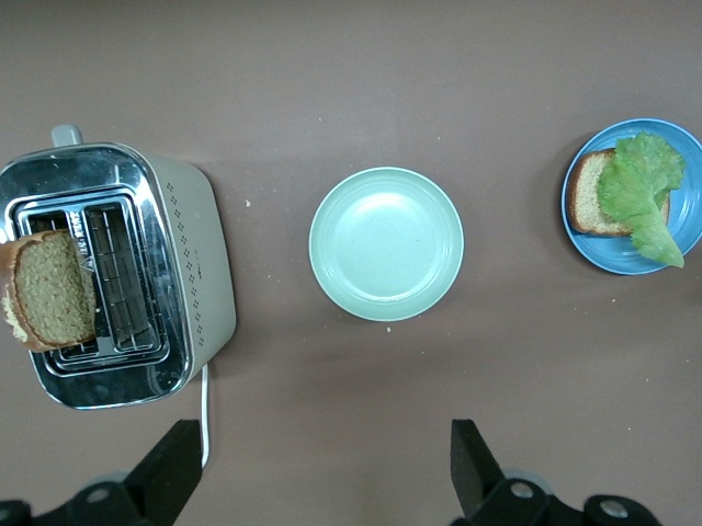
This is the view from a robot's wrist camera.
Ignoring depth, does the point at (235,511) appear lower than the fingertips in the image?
yes

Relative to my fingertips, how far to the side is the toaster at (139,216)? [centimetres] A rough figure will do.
18 centimetres to the left

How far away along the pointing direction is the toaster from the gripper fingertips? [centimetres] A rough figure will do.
approx. 23 centimetres

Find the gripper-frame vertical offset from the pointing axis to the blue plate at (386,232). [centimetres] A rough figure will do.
7 centimetres up

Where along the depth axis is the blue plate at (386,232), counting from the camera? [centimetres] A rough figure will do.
approx. 56 centimetres

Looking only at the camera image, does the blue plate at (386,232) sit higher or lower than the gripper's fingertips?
higher

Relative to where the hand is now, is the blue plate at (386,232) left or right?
right

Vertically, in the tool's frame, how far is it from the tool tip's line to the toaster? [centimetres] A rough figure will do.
9 centimetres up

